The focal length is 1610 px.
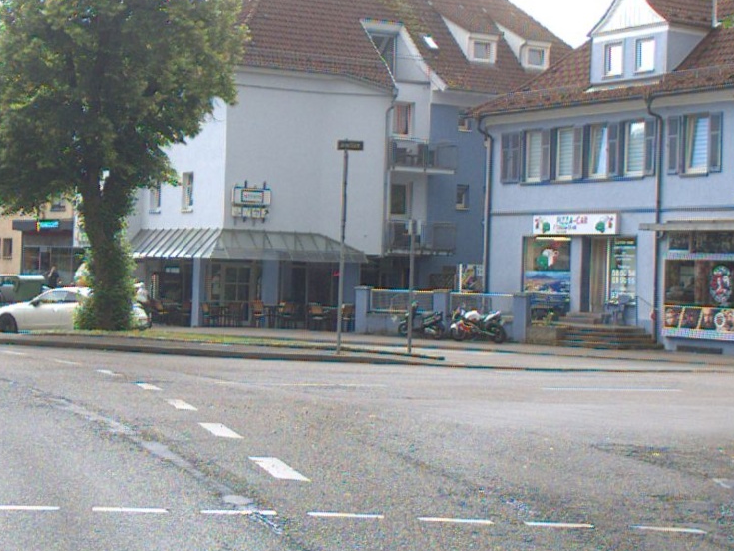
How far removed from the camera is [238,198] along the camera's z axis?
56.3 m

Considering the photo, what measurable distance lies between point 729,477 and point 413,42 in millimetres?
49201

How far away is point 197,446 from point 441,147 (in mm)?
47902

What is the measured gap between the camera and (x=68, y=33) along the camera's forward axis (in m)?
32.5

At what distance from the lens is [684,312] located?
4764 cm

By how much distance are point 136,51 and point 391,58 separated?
88.2 feet

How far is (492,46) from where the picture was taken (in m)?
63.5

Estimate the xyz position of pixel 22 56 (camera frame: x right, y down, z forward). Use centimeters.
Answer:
(-743, -450, 3424)

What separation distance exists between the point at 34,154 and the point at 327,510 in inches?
1109

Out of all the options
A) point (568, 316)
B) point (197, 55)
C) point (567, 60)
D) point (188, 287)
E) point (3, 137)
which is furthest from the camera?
point (188, 287)

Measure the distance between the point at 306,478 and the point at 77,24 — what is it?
25.8m

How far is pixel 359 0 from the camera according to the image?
206 ft

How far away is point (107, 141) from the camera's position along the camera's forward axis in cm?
3657

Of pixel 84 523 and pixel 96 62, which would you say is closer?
pixel 84 523

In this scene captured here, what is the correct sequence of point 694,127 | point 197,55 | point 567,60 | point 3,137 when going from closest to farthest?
point 197,55 < point 3,137 < point 694,127 < point 567,60

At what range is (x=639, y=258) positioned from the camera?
49.4 meters

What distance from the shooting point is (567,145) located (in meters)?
52.9

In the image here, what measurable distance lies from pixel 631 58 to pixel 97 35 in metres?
20.5

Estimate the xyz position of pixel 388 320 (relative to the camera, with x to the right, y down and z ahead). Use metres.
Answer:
(0.66, 1.38, 52.14)

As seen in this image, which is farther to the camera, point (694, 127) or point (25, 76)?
point (694, 127)

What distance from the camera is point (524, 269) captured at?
178 ft

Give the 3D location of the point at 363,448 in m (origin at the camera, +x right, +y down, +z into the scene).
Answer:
(-0.04, 1.51, 14.84)

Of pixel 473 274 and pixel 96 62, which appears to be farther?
pixel 473 274
